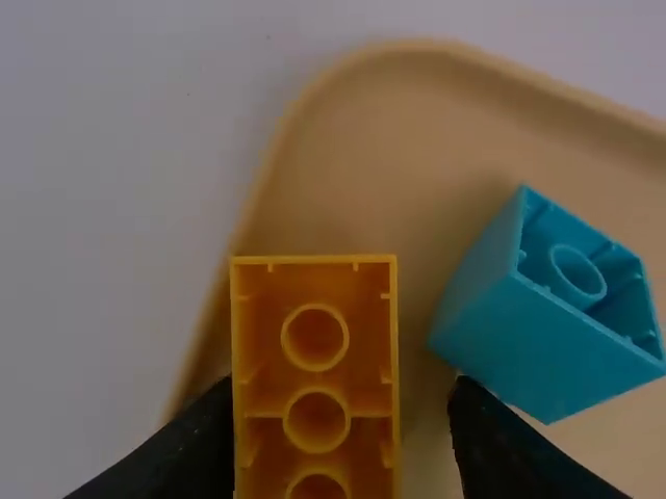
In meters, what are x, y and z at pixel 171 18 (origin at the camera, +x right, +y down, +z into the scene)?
(-0.043, -0.060, 0.102)

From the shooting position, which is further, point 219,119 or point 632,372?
point 219,119

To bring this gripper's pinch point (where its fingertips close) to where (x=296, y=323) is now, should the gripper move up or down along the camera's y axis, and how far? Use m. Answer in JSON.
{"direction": "up", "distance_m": 0.021}

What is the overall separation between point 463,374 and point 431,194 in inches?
1.67

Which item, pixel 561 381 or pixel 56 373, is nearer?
pixel 561 381

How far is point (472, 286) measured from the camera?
3.28 inches

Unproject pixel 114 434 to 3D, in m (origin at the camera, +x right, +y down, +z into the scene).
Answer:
(-0.058, 0.046, 0.103)

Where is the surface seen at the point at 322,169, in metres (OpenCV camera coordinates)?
(-0.005, -0.020, 0.099)

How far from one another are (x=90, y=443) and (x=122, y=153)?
2.95 inches

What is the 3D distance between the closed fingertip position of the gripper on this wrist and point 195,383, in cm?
3.7

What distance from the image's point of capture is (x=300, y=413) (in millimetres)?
78

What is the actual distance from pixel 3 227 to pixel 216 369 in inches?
2.66

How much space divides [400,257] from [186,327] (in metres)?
0.056

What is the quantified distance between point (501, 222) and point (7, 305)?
125 mm

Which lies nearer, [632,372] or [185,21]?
[632,372]

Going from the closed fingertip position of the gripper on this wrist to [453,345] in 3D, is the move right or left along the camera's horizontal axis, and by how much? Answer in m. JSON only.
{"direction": "right", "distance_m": 0.023}

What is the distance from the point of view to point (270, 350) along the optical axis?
82 millimetres

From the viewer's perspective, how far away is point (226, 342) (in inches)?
3.92

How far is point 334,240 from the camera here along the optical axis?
0.100 m

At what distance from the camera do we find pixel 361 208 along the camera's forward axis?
0.099 meters

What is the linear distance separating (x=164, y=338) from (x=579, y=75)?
4.75 inches

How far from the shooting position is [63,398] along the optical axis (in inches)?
4.09

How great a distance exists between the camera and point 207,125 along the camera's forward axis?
101mm

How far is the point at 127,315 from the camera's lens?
0.335 ft

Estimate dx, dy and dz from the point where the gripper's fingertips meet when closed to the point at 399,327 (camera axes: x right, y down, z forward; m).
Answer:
(0.014, -0.016, 0.005)
